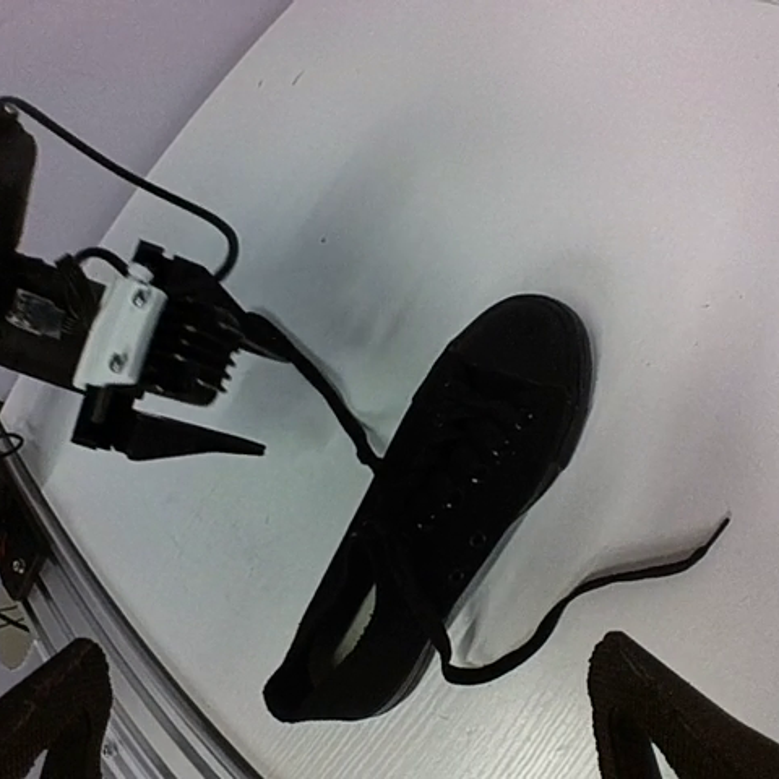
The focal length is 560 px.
Q: What depth would a depth sensor at the camera report for the shoe at (489, 430) (mm)? Leave out the unit.
A: 256
Q: Align with the shoe at (489, 430): left or right?
A: right
